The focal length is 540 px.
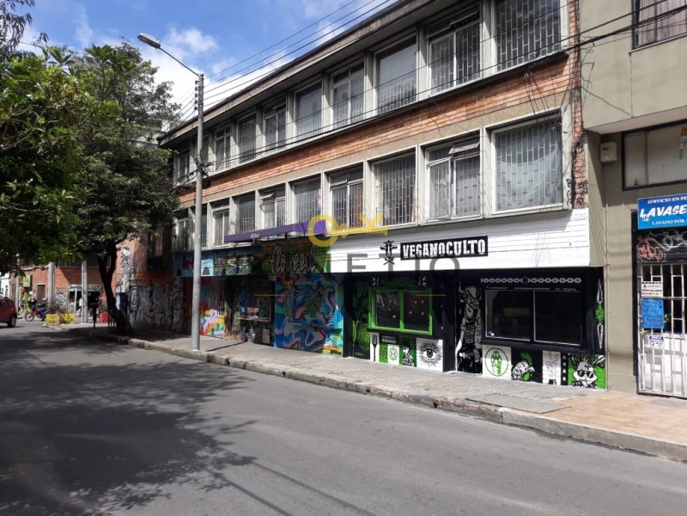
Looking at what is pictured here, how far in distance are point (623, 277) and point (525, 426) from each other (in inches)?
136

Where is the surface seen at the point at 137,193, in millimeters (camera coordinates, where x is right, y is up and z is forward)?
(-7556, 2350, 19688)

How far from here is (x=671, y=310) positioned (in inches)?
355

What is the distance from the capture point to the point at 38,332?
2589 centimetres

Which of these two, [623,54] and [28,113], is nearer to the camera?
[28,113]

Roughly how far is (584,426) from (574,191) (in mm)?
4447

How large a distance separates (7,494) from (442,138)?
1033 centimetres

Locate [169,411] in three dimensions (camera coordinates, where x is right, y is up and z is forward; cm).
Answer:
(-277, -244, 853)

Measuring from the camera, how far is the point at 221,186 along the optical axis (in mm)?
20953

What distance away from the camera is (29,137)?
5363mm

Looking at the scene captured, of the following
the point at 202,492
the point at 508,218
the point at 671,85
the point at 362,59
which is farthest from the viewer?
the point at 362,59

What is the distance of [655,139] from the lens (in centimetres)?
932

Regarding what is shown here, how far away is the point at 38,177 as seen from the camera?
17.7 ft

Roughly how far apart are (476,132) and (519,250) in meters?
2.87

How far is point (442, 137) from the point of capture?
1232 cm

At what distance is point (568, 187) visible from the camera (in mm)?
9898

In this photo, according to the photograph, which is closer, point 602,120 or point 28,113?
point 28,113

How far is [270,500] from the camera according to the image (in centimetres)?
480

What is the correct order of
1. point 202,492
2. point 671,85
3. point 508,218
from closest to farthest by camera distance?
point 202,492
point 671,85
point 508,218

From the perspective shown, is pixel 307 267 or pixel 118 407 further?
pixel 307 267

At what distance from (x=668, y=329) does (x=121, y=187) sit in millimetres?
17063

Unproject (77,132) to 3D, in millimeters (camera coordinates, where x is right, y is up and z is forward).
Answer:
(-2951, 1397, 5949)

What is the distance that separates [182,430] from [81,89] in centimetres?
449
